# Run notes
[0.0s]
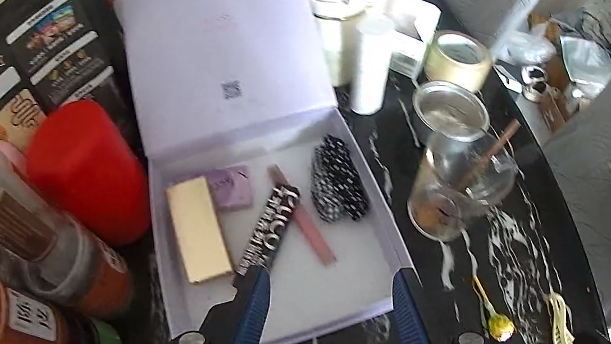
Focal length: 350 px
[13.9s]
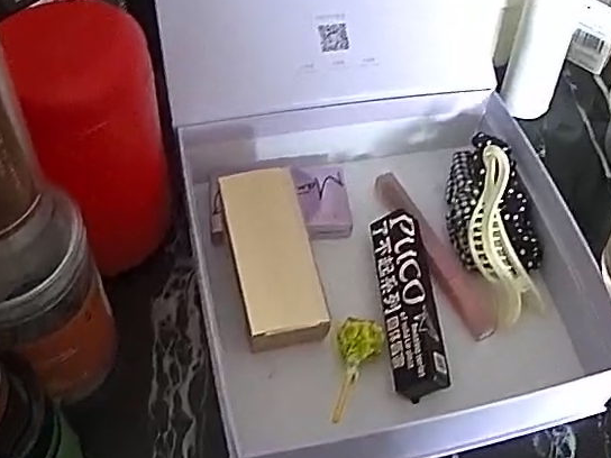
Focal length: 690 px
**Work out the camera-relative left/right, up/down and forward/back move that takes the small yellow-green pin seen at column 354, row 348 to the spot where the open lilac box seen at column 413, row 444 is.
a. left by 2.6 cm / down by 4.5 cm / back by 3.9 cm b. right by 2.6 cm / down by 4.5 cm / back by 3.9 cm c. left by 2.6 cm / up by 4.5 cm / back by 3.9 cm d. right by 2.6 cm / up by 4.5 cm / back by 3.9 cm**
b

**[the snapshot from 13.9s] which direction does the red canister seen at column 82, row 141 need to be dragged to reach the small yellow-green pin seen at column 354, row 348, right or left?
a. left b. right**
b

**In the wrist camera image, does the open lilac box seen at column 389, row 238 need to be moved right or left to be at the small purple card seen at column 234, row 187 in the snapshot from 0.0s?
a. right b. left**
b

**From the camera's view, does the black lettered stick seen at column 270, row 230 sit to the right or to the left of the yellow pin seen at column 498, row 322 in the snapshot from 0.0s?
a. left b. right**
a

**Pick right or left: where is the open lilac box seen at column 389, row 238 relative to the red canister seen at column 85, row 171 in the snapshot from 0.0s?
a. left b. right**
b

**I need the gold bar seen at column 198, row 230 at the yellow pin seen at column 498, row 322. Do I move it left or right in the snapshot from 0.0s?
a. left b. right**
b

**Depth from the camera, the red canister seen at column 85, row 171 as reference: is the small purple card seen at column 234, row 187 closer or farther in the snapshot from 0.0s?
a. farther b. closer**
a

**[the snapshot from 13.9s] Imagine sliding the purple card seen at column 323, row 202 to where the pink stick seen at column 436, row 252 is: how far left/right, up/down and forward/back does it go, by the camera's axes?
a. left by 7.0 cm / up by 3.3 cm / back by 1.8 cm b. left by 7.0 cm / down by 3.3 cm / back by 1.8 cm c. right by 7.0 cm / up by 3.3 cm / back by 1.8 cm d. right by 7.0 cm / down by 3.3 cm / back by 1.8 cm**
d

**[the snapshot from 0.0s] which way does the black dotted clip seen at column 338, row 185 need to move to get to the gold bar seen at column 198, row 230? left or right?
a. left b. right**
a

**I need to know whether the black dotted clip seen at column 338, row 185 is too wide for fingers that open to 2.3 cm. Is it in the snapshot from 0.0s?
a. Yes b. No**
a

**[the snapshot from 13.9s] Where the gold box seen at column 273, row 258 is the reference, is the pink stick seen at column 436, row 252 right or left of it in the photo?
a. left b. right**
b

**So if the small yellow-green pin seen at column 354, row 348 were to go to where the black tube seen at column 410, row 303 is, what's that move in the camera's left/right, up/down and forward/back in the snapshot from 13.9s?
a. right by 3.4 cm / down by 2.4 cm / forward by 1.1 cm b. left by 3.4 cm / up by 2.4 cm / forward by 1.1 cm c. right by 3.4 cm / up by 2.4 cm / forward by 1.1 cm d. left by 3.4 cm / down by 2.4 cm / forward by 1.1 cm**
c

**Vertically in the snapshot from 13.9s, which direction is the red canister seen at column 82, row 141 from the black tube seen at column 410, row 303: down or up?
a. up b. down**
a

